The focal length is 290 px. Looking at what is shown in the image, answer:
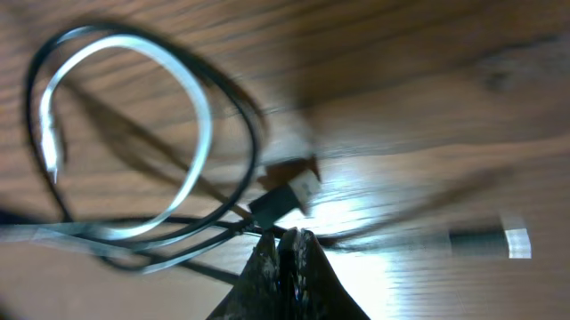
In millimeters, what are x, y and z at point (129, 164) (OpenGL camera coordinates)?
(-83, -3, -156)

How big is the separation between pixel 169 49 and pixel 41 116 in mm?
89

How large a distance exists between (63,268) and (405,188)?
224mm

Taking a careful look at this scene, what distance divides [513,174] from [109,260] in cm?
22.5

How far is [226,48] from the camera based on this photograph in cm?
12.6

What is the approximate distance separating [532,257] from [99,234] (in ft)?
0.76

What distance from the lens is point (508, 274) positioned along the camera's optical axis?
5.33 inches

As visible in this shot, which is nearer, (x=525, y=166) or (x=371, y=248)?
(x=525, y=166)

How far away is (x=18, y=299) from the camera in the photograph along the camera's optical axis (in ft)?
0.71

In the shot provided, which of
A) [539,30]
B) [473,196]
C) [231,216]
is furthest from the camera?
[231,216]

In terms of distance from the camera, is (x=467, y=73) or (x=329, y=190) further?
(x=329, y=190)

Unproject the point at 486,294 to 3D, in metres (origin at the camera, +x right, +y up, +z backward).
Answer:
(0.101, -0.067, -0.141)

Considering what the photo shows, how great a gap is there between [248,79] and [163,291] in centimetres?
14.6

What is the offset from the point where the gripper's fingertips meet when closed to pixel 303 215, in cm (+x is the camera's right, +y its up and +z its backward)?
(1.1, 0.6, -5.1)

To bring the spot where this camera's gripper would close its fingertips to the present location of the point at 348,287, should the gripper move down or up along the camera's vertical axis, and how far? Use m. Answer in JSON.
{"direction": "down", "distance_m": 0.035}

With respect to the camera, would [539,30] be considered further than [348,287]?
No

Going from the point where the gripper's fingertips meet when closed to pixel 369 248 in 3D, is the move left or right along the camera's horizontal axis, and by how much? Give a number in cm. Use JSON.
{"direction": "right", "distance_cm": 4.4}

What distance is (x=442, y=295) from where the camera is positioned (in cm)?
14.6

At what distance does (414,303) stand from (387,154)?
0.278 ft

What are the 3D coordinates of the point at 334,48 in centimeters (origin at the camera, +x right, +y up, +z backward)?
(2.1, 4.5, -11.8)

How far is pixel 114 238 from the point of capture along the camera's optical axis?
17.7 centimetres

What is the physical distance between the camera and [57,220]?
18.1 cm

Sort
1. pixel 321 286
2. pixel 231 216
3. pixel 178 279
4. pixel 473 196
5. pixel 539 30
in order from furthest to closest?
pixel 178 279, pixel 231 216, pixel 473 196, pixel 539 30, pixel 321 286

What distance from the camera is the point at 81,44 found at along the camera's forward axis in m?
0.14

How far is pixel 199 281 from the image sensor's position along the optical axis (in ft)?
0.57

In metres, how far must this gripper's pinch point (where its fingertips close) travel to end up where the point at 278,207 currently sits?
0.05

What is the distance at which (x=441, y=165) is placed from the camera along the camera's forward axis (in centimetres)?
12.5
